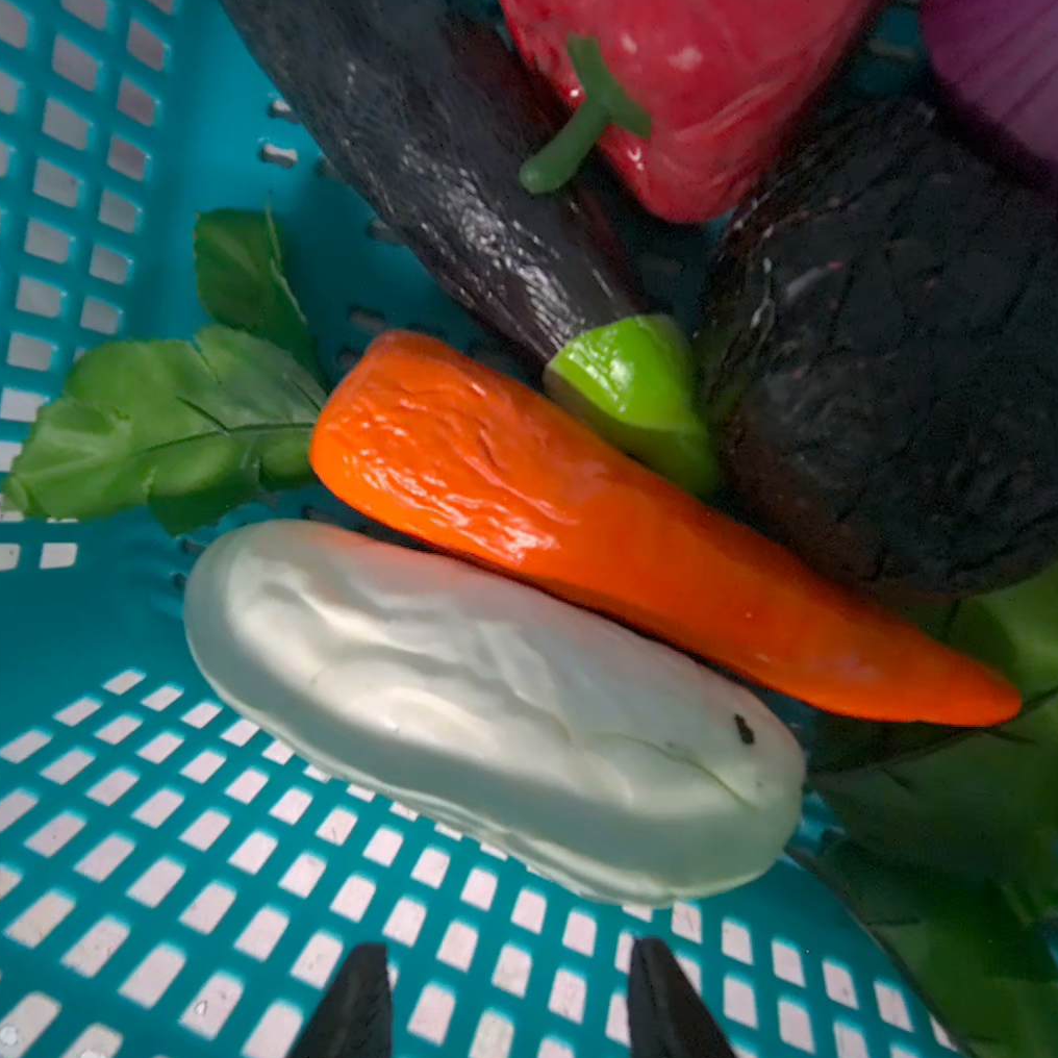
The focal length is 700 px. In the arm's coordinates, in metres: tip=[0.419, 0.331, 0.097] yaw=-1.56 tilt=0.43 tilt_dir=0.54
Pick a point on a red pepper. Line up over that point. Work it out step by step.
Red pepper: pixel (696, 42)
Going straight down, the gripper lands at: (548, 816)
Error right in the picture ~ 0.024 m
Error up in the picture ~ 0.123 m
Picture right, in the arm's axes = (cos(yaw), sin(yaw)) = (cos(-1.56), sin(-1.56)) = (0.011, -1.000)
Picture up, in the arm's axes = (-sin(yaw), cos(yaw)) = (1.000, 0.011)
Move = error right * picture right + error up * picture up = 0.024 * (0.011, -1.000) + 0.123 * (1.000, 0.011) = (0.123, -0.023) m
Goal = tip + move = (0.419, 0.331) + (0.123, -0.023) = (0.542, 0.308) m
Distance to move = sqrt(0.123**2 + (-0.023)**2) = 0.125 m
Lined up already (within 0.02 m)? 0.125 >= 0.02, so no
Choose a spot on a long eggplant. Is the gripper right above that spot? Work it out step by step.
Long eggplant: pixel (425, 111)
Going straight down, the gripper lands at: (548, 816)
Error right in the picture ~ -0.022 m
Error up in the picture ~ 0.125 m
Picture right, in the arm's axes = (cos(yaw), sin(yaw)) = (cos(-1.56), sin(-1.56)) = (0.011, -1.000)
Picture up, in the arm's axes = (-sin(yaw), cos(yaw)) = (1.000, 0.011)
Move = error right * picture right + error up * picture up = -0.022 * (0.011, -1.000) + 0.125 * (1.000, 0.011) = (0.125, 0.023) m
Goal = tip + move = (0.419, 0.331) + (0.125, 0.023) = (0.544, 0.354) m
Distance to move = sqrt(0.125**2 + 0.023**2) = 0.127 m
Lined up (within 0.02 m)? 0.127 >= 0.02, so no
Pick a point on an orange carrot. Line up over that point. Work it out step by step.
Orange carrot: pixel (446, 450)
Going straight down, the gripper lands at: (548, 816)
Error right in the picture ~ -0.020 m
Error up in the picture ~ 0.068 m
Picture right, in the arm's axes = (cos(yaw), sin(yaw)) = (cos(-1.56), sin(-1.56)) = (0.011, -1.000)
Picture up, in the arm's axes = (-sin(yaw), cos(yaw)) = (1.000, 0.011)
Move = error right * picture right + error up * picture up = -0.020 * (0.011, -1.000) + 0.068 * (1.000, 0.011) = (0.068, 0.021) m
Goal = tip + move = (0.419, 0.331) + (0.068, 0.021) = (0.487, 0.352) m
Distance to move = sqrt(0.068**2 + 0.021**2) = 0.071 m
Lined up already (within 0.02 m)? 0.071 >= 0.02, so no
